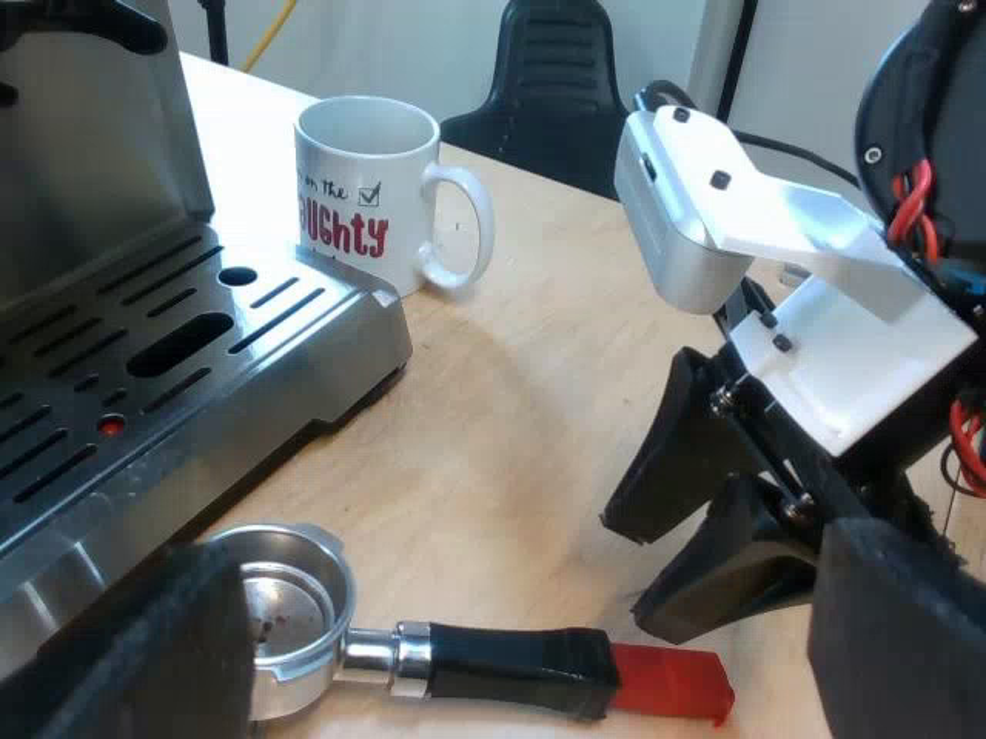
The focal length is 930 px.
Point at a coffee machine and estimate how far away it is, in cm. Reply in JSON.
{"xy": [139, 353], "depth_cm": 40.7}
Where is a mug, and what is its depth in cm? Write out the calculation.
Position in the image: (372, 187)
Opposite edges: (298, 197), (489, 197)
Span in the image = 489 - 298 = 191 px
Real span: about 10.9 cm
Distance from the camera = focal length * real span / span in the image = 930 * 10.9 / 191 = 53.1 cm
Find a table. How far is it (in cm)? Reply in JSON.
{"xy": [526, 401], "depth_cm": 49.9}
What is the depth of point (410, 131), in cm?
55.4
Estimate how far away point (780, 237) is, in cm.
24.1
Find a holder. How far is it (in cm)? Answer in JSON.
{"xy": [293, 608], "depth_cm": 32.6}
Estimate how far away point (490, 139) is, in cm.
117.5
